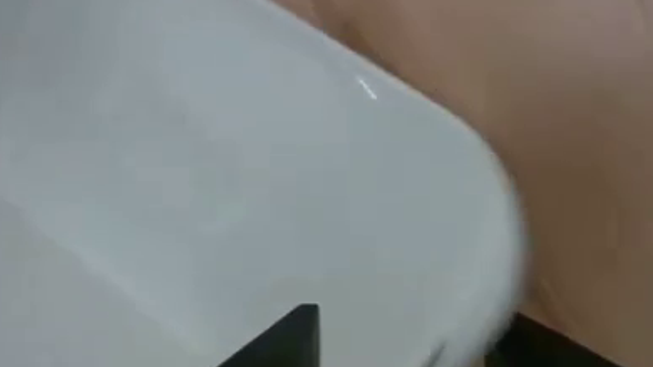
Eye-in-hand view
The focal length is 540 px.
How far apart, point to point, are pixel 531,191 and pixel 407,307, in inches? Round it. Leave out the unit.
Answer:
2
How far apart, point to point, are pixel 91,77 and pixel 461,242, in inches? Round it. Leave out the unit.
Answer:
6
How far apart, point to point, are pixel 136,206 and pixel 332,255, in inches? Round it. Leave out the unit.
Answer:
3
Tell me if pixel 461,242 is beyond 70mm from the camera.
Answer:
Yes
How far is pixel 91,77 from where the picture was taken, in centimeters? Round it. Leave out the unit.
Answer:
20
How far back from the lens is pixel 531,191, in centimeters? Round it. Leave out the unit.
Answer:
15
